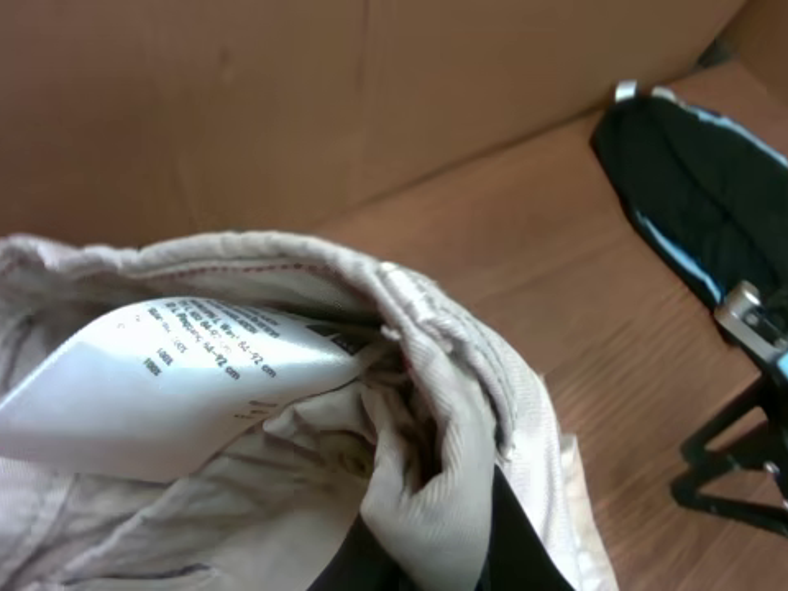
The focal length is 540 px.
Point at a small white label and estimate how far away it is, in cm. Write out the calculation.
Location: (183, 368)
Endpoints: (124, 307), (209, 455)
Size in the image = √((209 − 124)² + (455 − 307)²) = 171 px
True size ≈ 4.2 cm
Distance from the camera = focal length × true size / size in the image = 540 × 4.2 / 171 = 13.3 cm
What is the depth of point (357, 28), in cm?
36.4
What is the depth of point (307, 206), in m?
0.516
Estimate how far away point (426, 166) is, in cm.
58.6
